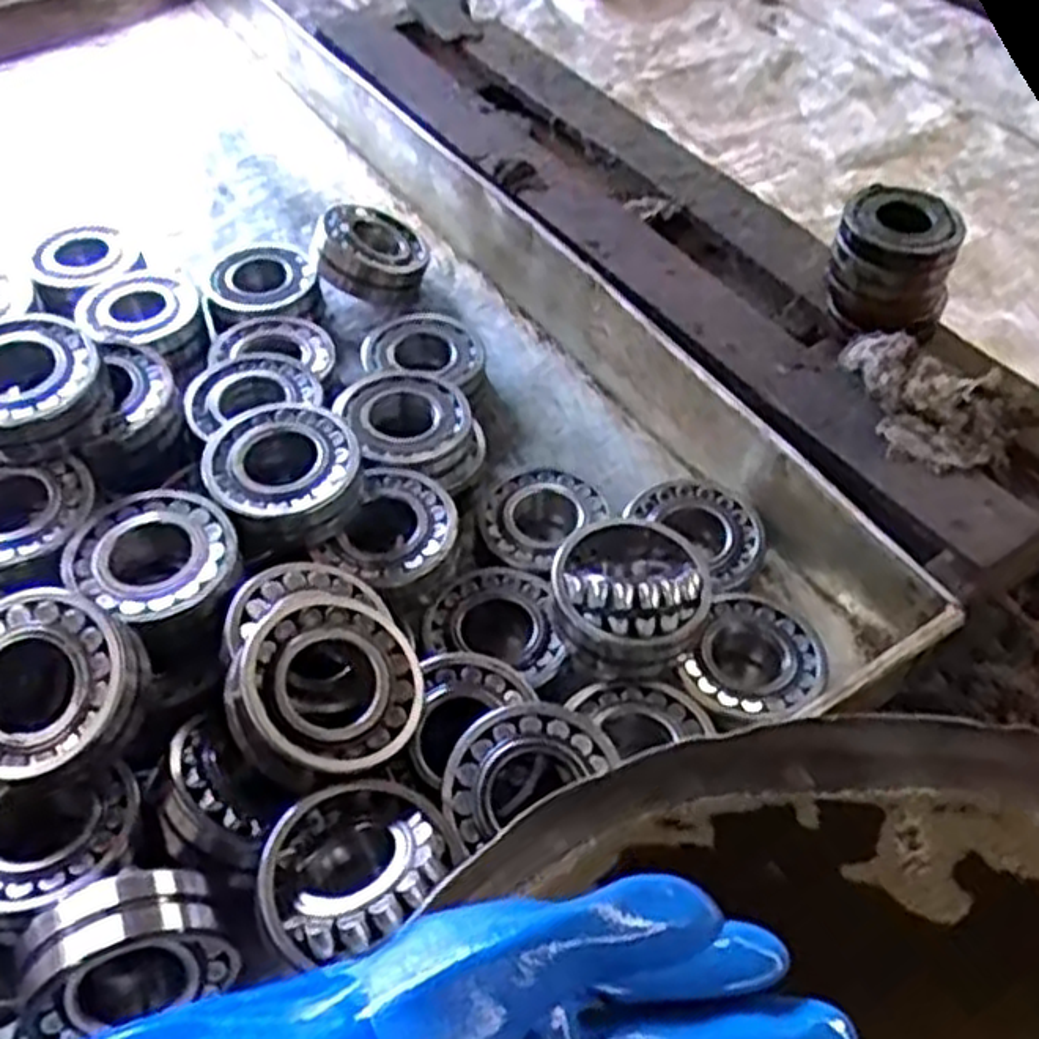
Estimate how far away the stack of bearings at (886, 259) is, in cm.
99.9
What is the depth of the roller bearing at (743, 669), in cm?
73.8
